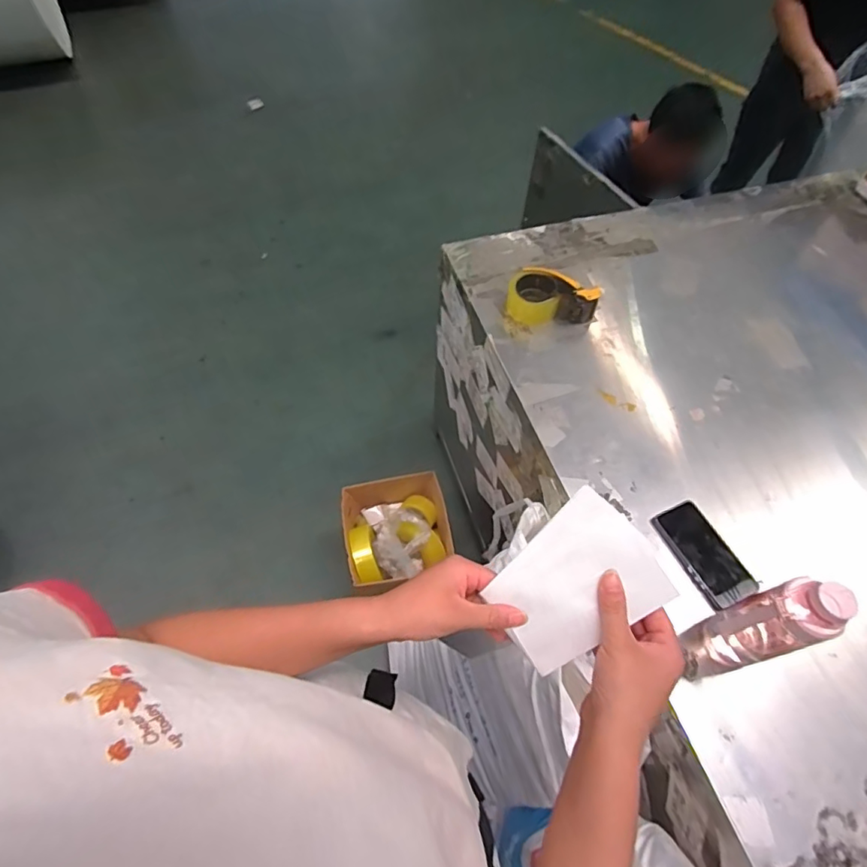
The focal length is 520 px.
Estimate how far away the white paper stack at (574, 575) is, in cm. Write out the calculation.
Edge pixels: (510, 636), (643, 534)
Physical span: about 13.9 cm
Span in pixels = sqrt((643 - 510)^2 + (636 - 534)^2) = 168 px
Distance from the camera = focal length * physical span / span in pixels = 520 * 13.9 / 168 = 43.0 cm
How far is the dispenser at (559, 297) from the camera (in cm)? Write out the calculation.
Edge pixels: (506, 296), (601, 296)
Physical span: about 19.7 cm
Span in pixels = 601 - 506 = 95 px
Distance from the camera = focal length * physical span / span in pixels = 520 * 19.7 / 95 = 107.8 cm
